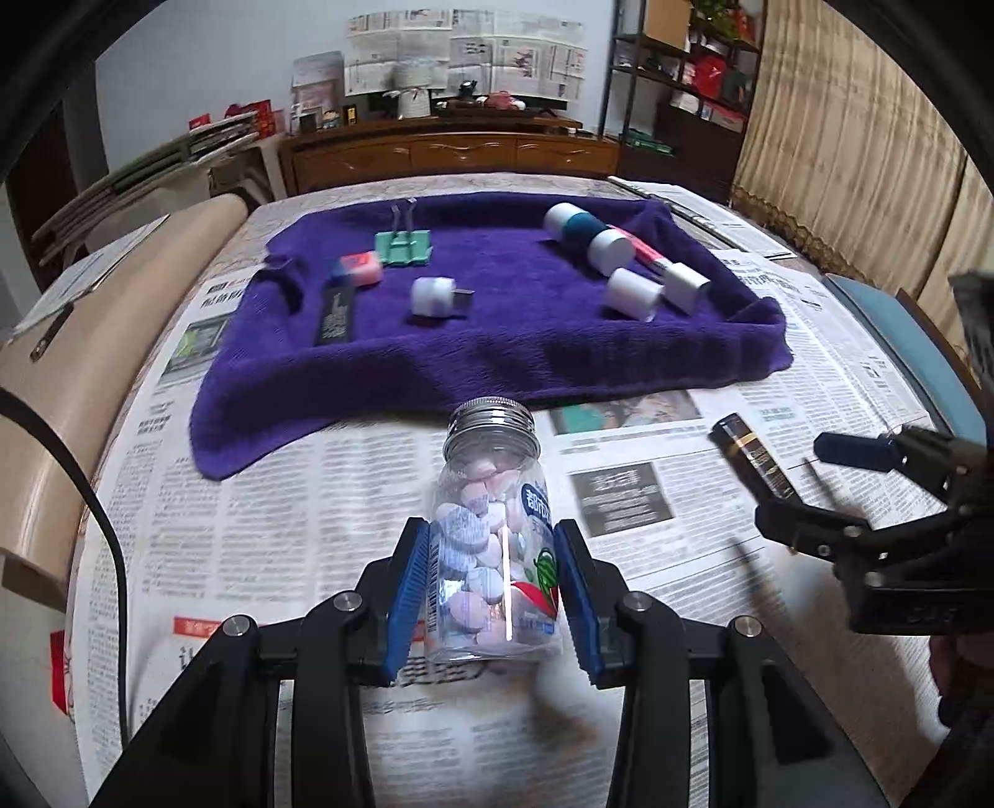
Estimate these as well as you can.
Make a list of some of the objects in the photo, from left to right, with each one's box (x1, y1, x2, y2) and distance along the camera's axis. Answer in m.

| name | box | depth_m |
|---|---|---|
| purple towel | [190, 193, 791, 479] | 0.164 |
| wooden cabinet | [280, 118, 618, 195] | 1.473 |
| pink eraser | [339, 251, 383, 287] | 0.229 |
| green binder clip | [375, 198, 432, 266] | 0.257 |
| white cylindrical bottle | [544, 202, 635, 277] | 0.241 |
| pink eraser | [612, 226, 664, 267] | 0.280 |
| newspaper | [612, 178, 796, 260] | 0.423 |

